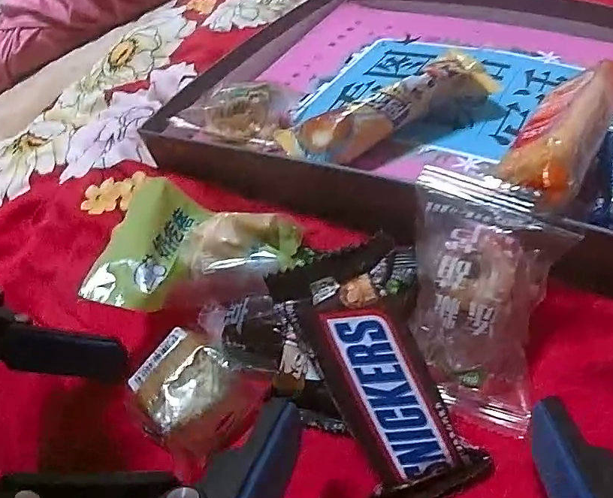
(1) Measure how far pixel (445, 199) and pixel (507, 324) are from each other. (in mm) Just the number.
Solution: 45
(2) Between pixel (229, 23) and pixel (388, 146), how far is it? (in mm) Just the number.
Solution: 243
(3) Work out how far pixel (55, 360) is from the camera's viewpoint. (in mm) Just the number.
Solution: 164
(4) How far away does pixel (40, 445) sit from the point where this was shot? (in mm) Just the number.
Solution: 175
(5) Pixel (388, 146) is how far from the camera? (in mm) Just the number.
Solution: 221
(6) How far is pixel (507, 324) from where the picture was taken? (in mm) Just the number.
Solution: 128
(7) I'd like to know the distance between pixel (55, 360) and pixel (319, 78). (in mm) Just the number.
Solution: 228
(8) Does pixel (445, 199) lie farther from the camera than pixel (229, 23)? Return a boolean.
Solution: False
